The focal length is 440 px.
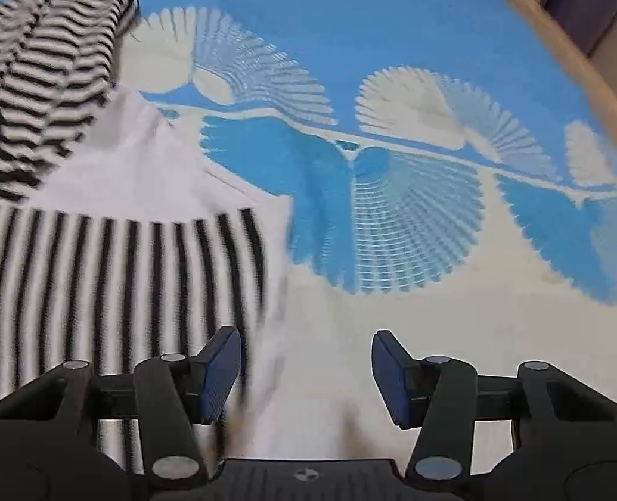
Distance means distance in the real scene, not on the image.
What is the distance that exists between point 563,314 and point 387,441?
8.48 inches

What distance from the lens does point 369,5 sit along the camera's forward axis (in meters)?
0.573

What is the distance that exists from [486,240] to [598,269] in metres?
0.158

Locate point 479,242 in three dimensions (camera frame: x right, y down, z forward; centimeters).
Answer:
(14.8, -0.6, 36.7)

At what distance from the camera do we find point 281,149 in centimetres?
35.6

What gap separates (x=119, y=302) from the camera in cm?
24.4

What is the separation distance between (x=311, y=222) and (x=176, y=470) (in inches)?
10.73

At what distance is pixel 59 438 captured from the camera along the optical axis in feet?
0.191

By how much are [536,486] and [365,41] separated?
53.8 centimetres

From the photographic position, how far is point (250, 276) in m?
0.267

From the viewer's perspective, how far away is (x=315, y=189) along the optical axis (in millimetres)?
344

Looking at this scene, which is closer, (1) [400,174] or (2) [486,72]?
(1) [400,174]

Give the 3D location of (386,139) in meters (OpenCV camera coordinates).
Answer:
(0.073, -0.104, 0.407)

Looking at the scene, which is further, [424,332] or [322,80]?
[322,80]

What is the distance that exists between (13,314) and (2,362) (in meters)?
0.030

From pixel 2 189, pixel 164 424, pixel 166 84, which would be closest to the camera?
pixel 164 424

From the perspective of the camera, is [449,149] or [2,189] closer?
[2,189]

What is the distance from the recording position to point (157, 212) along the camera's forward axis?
0.291 metres

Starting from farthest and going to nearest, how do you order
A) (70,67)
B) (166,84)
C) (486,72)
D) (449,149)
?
1. (486,72)
2. (449,149)
3. (166,84)
4. (70,67)

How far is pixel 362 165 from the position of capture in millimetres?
377

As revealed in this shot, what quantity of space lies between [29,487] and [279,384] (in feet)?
0.690

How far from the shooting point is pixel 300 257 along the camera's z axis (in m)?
0.305

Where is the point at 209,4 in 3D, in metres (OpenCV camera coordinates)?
(-0.116, -0.287, 0.458)
